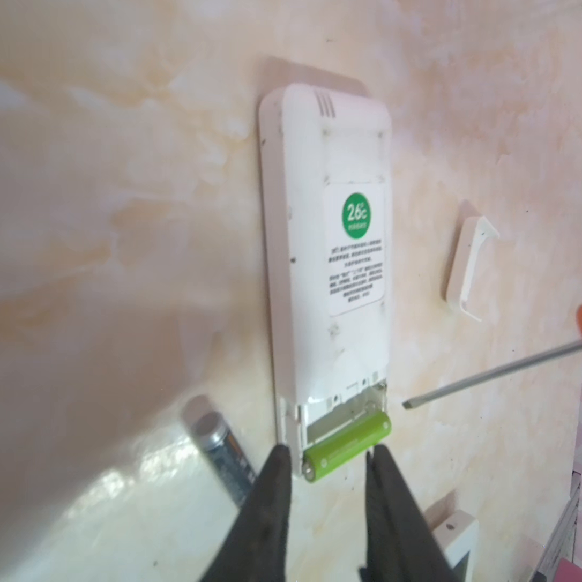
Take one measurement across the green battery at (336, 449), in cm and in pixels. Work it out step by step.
Real size: about 3.9 cm
Endpoints: (302, 470), (389, 420)
Size in the image = sqrt((389 - 302)^2 + (470 - 420)^2) = 100 px
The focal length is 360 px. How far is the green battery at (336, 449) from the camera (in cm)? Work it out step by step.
Distance = focal length * real size / size in the image = 360 * 3.9 / 100 = 14.0 cm
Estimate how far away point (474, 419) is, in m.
0.260
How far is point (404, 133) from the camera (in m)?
0.171
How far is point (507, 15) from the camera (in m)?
0.238
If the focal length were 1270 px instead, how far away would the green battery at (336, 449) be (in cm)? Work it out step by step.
Distance = focal length * real size / size in the image = 1270 * 3.9 / 100 = 49.5 cm
